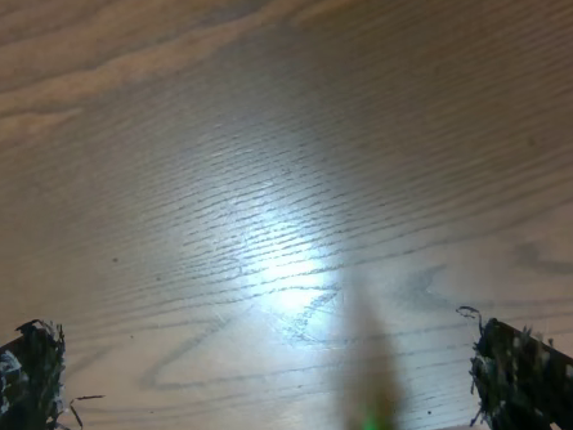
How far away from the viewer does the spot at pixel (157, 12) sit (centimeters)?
22.9
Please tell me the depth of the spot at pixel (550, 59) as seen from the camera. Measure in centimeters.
23.8
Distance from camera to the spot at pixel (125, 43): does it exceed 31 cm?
no
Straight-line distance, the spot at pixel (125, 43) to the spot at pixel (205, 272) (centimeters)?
16.1
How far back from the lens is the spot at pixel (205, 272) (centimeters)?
30.3
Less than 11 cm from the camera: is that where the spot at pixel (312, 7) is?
no
